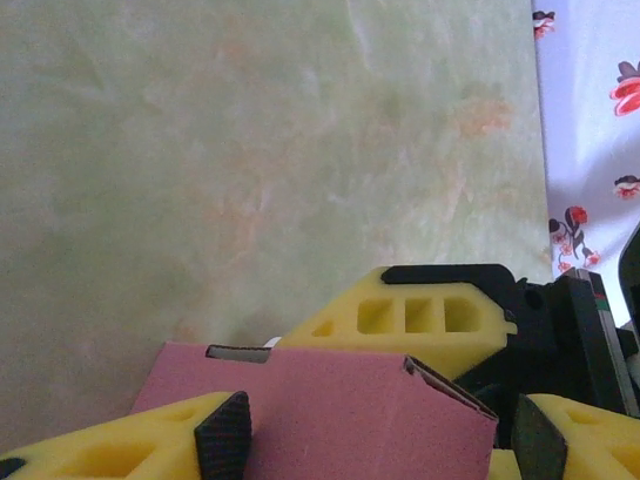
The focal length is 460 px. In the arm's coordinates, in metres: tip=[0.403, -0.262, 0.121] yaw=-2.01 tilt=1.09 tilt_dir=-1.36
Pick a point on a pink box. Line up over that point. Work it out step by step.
Pink box: at (366, 439)
Going straight down, the gripper lands at: (218, 356)
Offset right in the picture ~ -0.013 m, after correcting for the viewing angle (in raw pixels, the point is right of the landing spot)
Offset up in the picture ~ -0.006 m
Picture right, in the arm's axes = (cos(yaw), sin(yaw)) = (cos(-2.01), sin(-2.01)) = (-0.425, -0.905)
Picture up, in the arm's axes = (-sin(yaw), cos(yaw)) = (0.905, -0.425)
Move = offset right * picture right + offset up * picture up = -0.013 * (-0.425, -0.905) + (-0.006) * (0.905, -0.425) = (0.000, 0.014) m
New position = tip + move = (0.403, -0.262) + (0.000, 0.014) = (0.403, -0.248) m
Length of the move = sqrt(0.000**2 + 0.014**2) = 0.014 m
Lined up before moving (within 0.02 m)? 0.014 < 0.02, so yes
